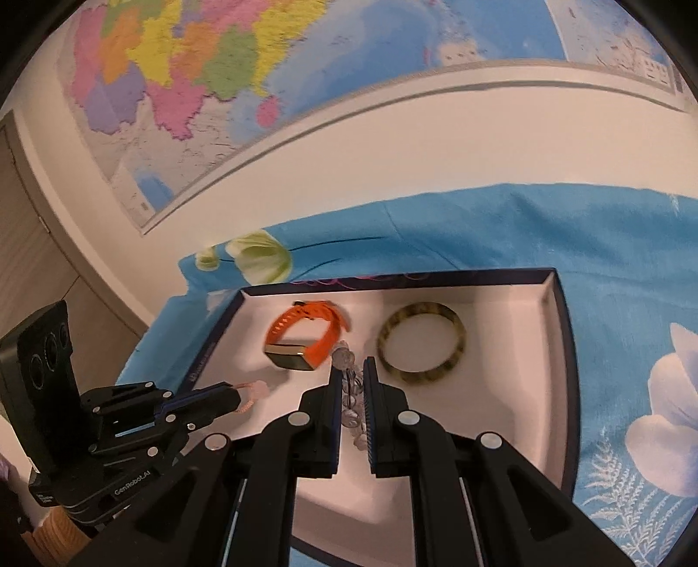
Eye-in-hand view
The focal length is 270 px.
What is the distance between the camera and the spot at (557, 405)?

10.5 cm.

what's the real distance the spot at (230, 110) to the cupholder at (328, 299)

Not visible.

Compute the norm of the vector from the spot at (374, 76) to the spot at (343, 466).

28.7 cm.

Is a white tray visible? Answer yes or no.

Yes.

